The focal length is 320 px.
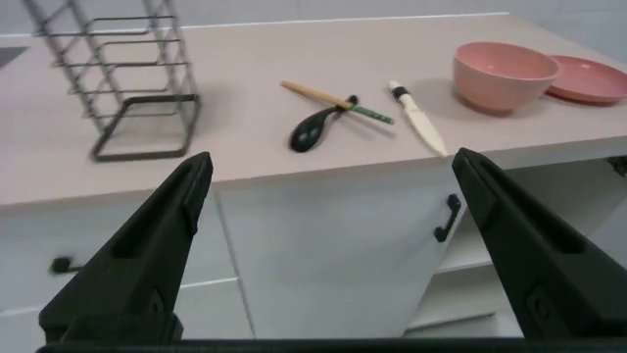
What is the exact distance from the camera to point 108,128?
461 mm

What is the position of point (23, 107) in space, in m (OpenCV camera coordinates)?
(-0.467, -0.123, 0.527)

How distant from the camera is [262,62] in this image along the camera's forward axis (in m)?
0.670

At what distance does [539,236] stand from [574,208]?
871 mm

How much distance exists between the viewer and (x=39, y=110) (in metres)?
0.519

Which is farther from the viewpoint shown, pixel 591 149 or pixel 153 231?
pixel 591 149

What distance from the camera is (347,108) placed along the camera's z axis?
48.5 cm

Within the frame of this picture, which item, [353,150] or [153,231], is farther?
[353,150]

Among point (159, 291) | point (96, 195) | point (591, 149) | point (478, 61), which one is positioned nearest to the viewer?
point (159, 291)

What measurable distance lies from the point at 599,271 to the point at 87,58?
0.856m

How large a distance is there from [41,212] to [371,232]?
0.451m

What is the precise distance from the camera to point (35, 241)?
432 mm

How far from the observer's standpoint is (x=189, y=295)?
1.884 feet

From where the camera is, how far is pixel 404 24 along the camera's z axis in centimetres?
87.4

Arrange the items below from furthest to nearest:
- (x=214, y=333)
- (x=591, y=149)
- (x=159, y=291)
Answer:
(x=214, y=333)
(x=591, y=149)
(x=159, y=291)

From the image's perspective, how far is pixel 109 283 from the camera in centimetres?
7.1

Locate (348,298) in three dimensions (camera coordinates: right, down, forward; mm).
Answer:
(80, 245, 687)

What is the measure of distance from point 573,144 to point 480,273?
0.671 metres

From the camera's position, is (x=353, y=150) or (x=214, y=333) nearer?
(x=353, y=150)

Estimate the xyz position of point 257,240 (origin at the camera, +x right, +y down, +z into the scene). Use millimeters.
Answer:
(-83, 89, 502)

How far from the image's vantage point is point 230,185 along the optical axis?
40.0 centimetres

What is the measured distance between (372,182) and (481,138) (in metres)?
0.166

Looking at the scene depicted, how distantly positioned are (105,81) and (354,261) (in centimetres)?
55.7
